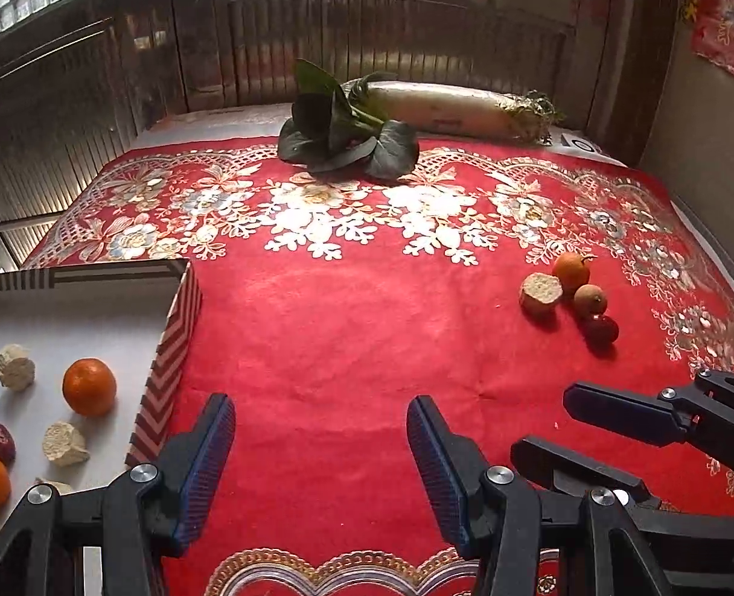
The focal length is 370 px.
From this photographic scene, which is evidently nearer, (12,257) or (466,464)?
(466,464)

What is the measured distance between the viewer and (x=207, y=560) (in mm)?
127

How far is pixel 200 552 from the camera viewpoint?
129 mm

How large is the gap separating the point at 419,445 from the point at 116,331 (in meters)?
0.213

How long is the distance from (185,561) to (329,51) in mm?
683

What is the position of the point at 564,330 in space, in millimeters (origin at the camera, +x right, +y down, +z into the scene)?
(145, 22, 244)

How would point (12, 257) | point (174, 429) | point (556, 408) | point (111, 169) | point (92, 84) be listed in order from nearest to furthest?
point (174, 429) < point (556, 408) < point (111, 169) < point (92, 84) < point (12, 257)

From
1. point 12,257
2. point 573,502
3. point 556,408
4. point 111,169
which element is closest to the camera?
point 573,502

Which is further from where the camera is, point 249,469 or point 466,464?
point 249,469

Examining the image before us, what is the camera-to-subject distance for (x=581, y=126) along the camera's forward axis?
0.624 meters

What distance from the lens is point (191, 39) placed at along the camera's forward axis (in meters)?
0.475

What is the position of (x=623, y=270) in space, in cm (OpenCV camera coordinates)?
(25.2, -2.9, 30.1)

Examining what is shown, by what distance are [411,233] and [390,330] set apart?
0.104 m

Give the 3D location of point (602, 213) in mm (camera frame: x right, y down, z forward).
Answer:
(278, -100, 366)

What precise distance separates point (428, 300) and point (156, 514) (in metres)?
0.216

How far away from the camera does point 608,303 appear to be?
268mm

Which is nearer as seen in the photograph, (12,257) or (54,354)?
(54,354)

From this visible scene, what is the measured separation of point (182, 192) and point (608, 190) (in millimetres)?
530

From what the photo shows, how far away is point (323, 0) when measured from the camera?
1.519 feet

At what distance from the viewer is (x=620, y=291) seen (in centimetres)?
27.9

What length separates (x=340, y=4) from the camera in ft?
1.547

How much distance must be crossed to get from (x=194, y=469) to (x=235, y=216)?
27.1cm

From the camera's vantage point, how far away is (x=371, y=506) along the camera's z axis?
15.7 centimetres
